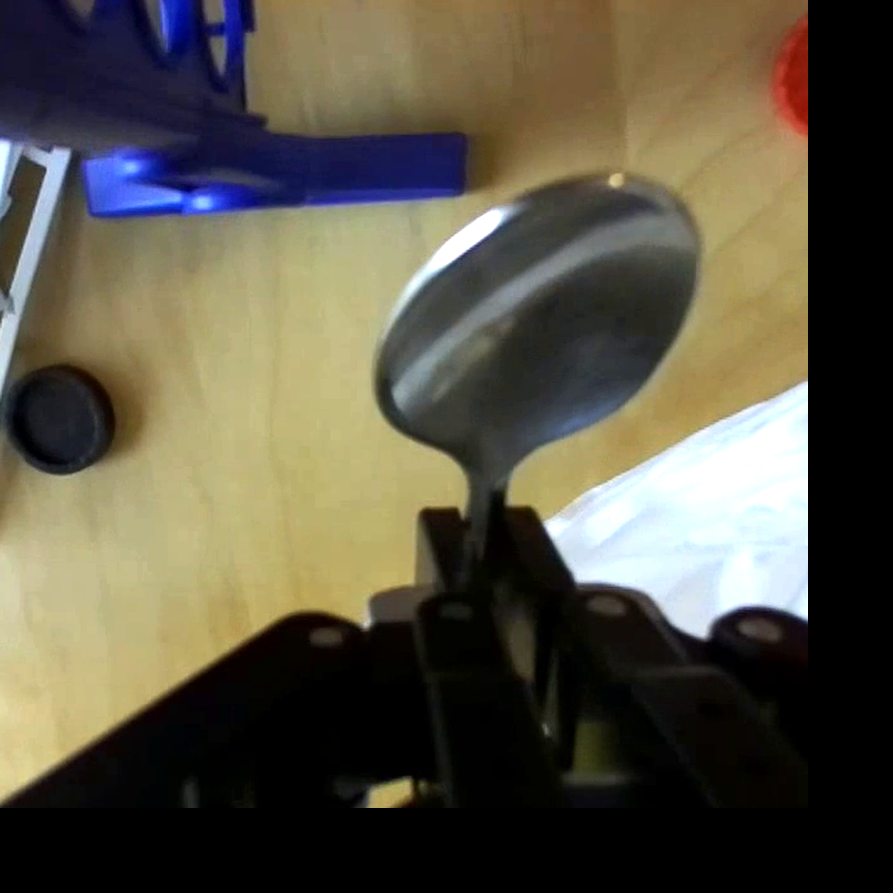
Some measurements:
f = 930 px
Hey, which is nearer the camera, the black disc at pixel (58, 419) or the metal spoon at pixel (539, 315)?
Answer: The metal spoon
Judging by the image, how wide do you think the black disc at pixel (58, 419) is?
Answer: 3.2 cm
